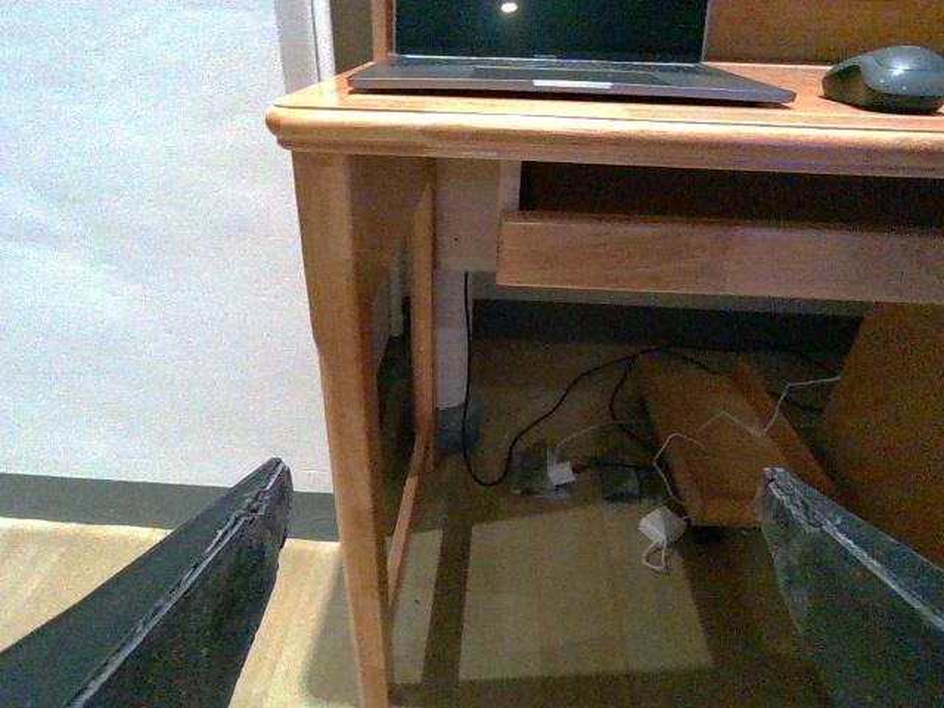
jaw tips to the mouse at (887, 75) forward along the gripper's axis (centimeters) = 35
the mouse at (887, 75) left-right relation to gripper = right
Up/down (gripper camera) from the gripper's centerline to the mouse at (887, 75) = up
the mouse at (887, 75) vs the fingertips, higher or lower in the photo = higher
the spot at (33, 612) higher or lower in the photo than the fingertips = lower
